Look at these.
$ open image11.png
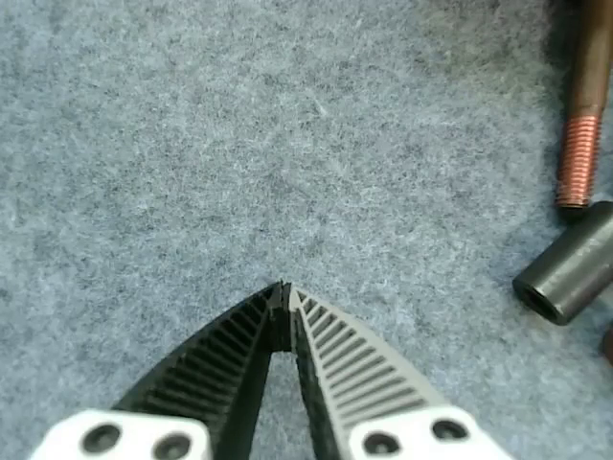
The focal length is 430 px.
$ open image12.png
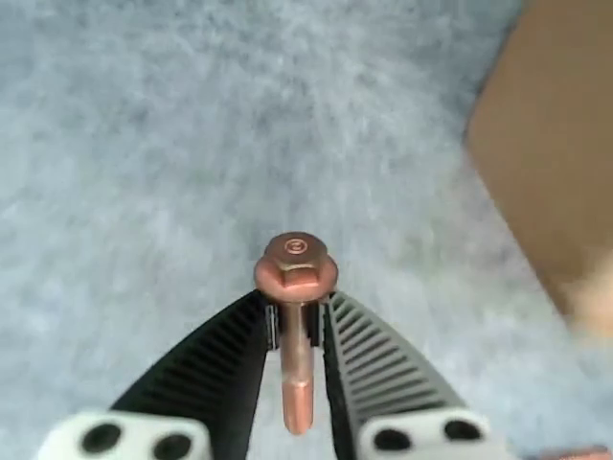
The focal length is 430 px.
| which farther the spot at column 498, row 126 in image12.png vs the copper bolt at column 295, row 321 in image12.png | The copper bolt at column 295, row 321 in image12.png. |
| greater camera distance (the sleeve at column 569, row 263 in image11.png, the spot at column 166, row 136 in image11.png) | The spot at column 166, row 136 in image11.png. |
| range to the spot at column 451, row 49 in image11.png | 5.2 inches. |
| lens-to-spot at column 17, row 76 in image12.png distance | 4.1 inches. |
